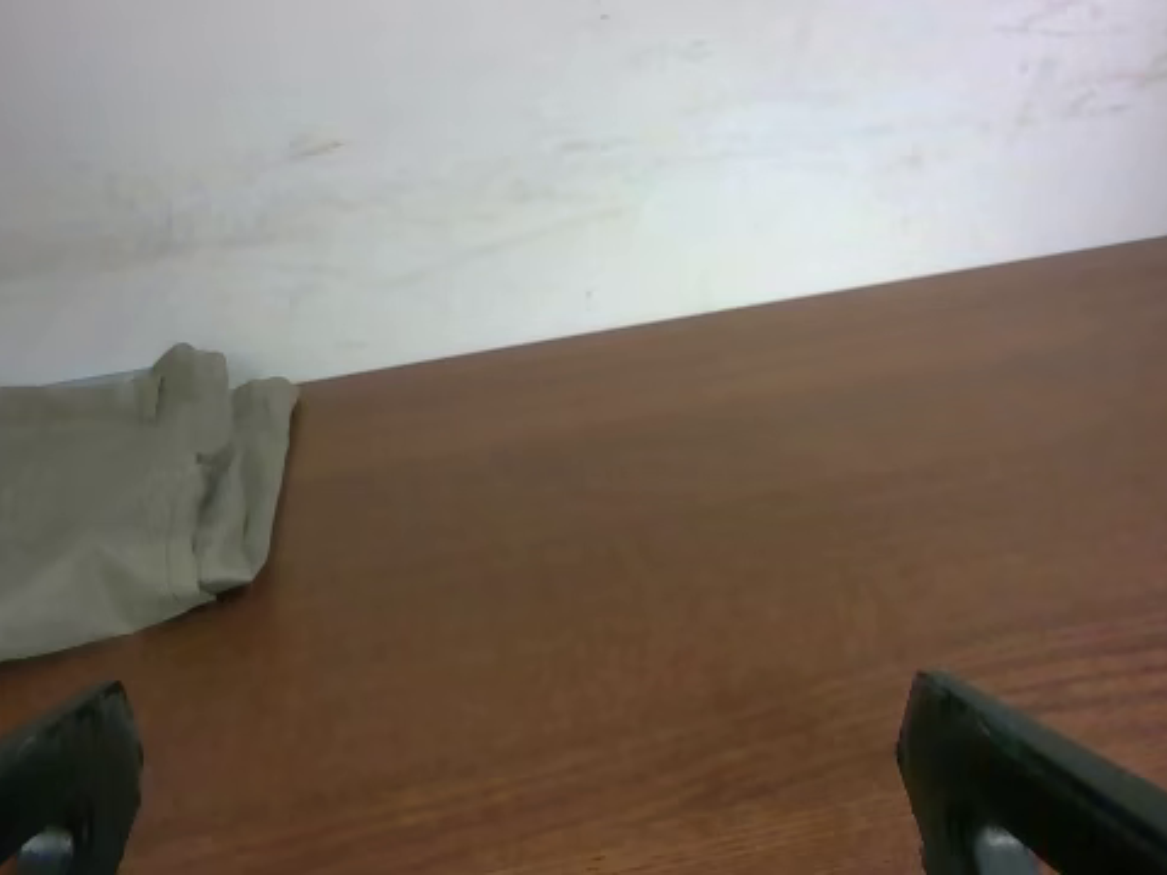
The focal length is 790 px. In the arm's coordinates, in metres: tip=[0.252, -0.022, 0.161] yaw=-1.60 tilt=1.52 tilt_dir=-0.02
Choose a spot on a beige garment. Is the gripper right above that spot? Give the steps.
Beige garment: pixel (49, 514)
Where the gripper would land: below the image
Gap right in the image: about -0.279 m
Gap up in the image: about 0.288 m
Image right, in the arm's axes = (cos(yaw), sin(yaw)) = (cos(-1.60), sin(-1.60)) = (-0.029, -1.000)
Image up, in the arm's axes = (-sin(yaw), cos(yaw)) = (1.000, -0.029)
Move = gap right * image right + gap up * image up = -0.279 * (-0.029, -1.000) + 0.288 * (1.000, -0.029) = (0.296, 0.271) m
Target = tip + move = (0.252, -0.022) + (0.296, 0.271) = (0.548, 0.249) m
Distance to move = sqrt(0.296^2 + 0.271^2) = 0.401 m
Lined up (within 0.02 m)? 0.401 >= 0.02, so no
